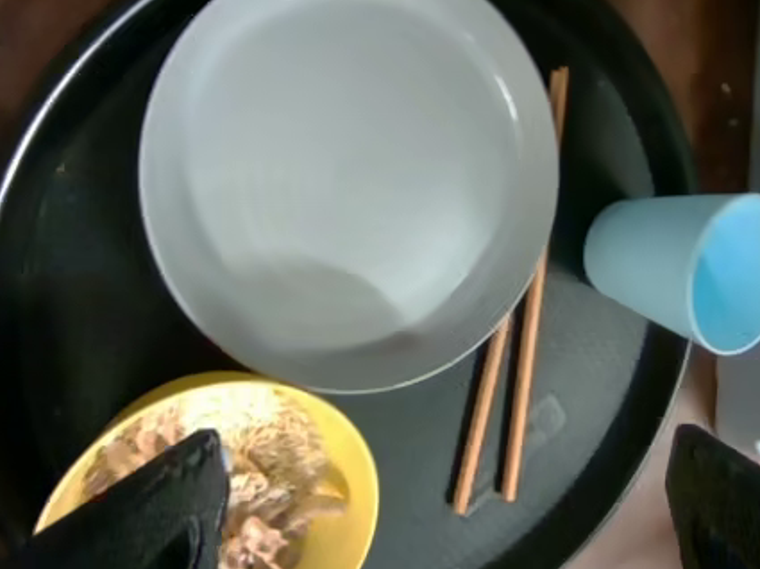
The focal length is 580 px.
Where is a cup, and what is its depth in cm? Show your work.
Pixel: (691, 254)
Opposite edges: (688, 197), (692, 340)
Size in pixels = √((692 − 688)² + (340 − 197)²) = 143 px
Real size ≈ 6.8 cm
Distance from the camera = focal length × real size ÷ size in pixels = 580 × 6.8 ÷ 143 = 27.6 cm
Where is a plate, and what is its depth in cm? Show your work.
Pixel: (349, 151)
Opposite edges: (140, 169), (557, 169)
Size in pixels = 557 − 140 = 417 px
Real size ≈ 18.4 cm
Distance from the camera = focal length × real size ÷ size in pixels = 580 × 18.4 ÷ 417 = 25.6 cm
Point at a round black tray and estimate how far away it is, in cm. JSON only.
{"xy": [79, 335], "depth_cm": 22.1}
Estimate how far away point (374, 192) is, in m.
0.268
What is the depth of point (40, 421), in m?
0.219
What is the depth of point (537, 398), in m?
0.338
